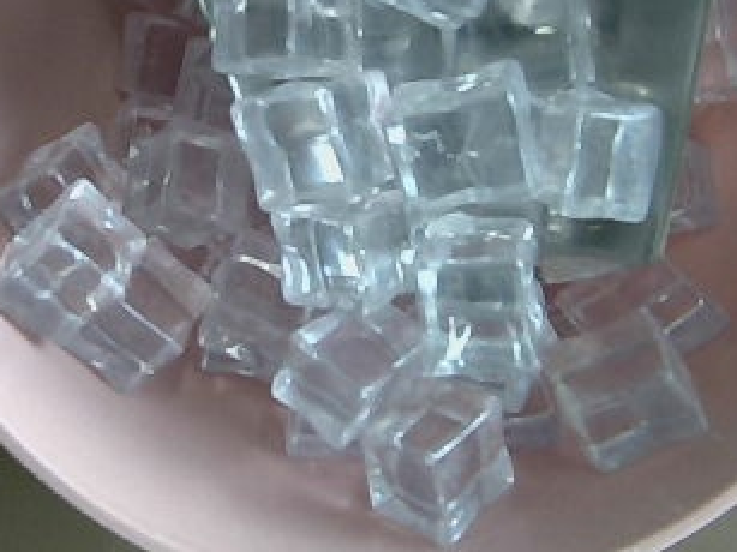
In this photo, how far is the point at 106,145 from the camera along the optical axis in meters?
0.258

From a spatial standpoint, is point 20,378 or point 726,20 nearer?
point 20,378

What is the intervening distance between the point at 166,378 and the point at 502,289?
8.4 centimetres

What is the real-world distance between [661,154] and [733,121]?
0.183 ft

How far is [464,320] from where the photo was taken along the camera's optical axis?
0.216m

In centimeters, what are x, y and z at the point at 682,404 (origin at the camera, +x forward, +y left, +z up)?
(22.6, -6.0, -2.4)

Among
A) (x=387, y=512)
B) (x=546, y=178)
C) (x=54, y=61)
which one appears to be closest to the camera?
(x=546, y=178)

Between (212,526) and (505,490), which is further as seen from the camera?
(505,490)

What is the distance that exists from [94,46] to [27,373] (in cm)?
8.9

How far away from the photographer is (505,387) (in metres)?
0.229

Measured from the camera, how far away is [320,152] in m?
0.206

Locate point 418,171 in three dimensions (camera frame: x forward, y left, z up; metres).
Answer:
(0.208, -0.009, 0.019)

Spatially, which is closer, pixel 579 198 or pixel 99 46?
pixel 579 198

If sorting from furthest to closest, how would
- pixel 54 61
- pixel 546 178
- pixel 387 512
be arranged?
1. pixel 54 61
2. pixel 387 512
3. pixel 546 178

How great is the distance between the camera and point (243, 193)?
0.771ft

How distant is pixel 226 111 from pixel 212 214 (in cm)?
2.3

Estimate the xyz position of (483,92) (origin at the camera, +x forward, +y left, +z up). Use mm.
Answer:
(200, -20, 33)

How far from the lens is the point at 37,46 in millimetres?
248

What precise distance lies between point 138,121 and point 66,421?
0.080 m

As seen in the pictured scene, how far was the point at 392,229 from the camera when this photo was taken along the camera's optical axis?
21.2cm

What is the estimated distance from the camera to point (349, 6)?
0.669 ft

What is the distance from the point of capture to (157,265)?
23.4cm
